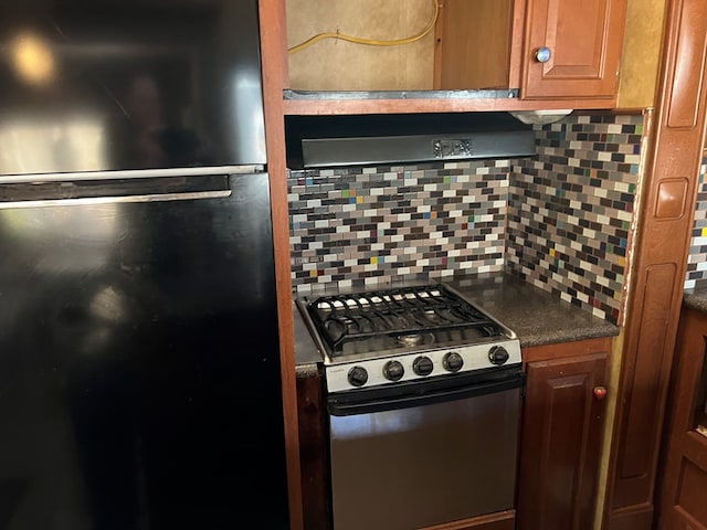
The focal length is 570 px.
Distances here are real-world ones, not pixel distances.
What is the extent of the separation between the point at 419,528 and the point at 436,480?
0.16 meters

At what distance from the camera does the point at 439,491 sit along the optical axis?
1.67 meters

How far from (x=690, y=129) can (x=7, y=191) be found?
5.64 feet

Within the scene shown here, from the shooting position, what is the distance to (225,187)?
1297 millimetres

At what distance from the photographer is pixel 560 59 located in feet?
5.16

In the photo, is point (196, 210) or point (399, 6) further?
point (399, 6)

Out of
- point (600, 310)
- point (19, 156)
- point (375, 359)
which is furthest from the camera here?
point (600, 310)

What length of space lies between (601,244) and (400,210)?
67cm

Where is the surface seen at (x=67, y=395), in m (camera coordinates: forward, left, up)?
(1.30, 0.65, -0.30)

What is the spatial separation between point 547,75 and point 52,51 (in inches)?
47.9

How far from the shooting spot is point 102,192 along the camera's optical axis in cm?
123

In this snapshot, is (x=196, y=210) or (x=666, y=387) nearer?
(x=196, y=210)

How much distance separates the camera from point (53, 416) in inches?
51.3

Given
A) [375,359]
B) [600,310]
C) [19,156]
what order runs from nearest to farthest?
[19,156]
[375,359]
[600,310]

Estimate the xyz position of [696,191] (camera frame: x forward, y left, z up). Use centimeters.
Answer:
(166, -99, 21)

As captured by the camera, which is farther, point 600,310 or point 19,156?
point 600,310

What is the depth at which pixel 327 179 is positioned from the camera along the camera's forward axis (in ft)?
6.37

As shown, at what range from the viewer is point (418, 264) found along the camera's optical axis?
2121 mm

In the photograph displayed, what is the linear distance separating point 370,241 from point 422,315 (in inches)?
15.5

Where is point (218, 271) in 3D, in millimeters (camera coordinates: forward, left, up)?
(1329, 314, -14)

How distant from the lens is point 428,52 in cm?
198

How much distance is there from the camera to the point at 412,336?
5.34 feet

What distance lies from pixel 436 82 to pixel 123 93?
1142 millimetres
